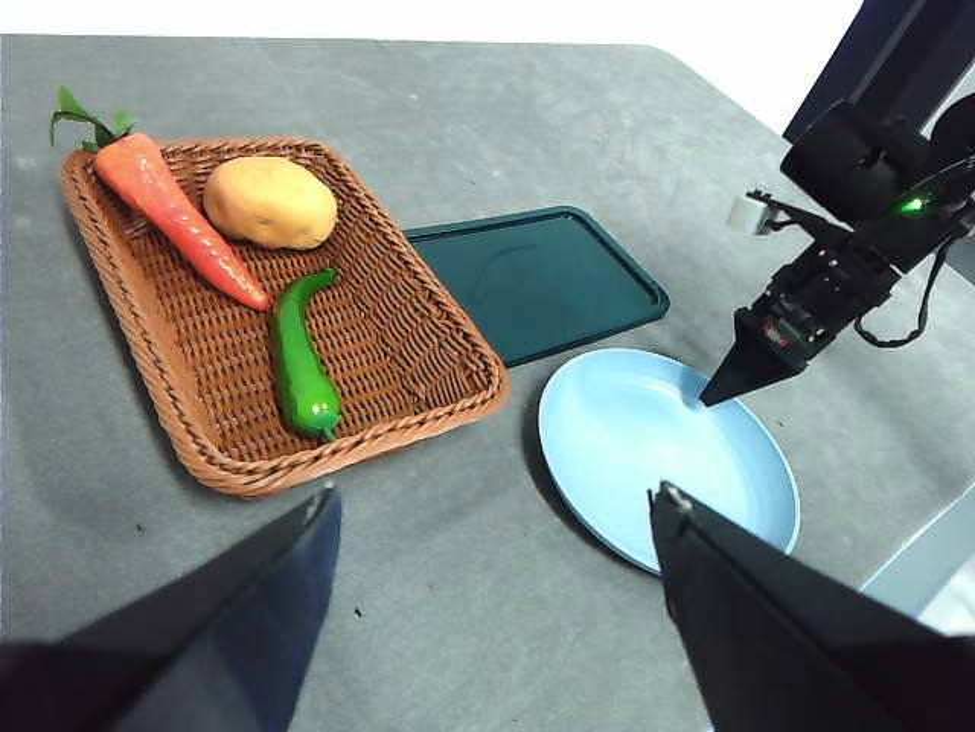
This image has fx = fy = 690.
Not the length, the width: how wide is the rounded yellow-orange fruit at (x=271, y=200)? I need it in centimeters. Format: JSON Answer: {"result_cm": 9.1}
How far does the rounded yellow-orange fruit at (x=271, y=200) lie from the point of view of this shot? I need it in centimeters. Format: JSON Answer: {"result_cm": 48.5}
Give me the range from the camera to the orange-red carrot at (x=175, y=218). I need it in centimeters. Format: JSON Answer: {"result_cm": 45.2}
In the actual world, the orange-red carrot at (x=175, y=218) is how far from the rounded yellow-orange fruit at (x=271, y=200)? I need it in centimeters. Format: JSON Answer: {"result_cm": 6.4}
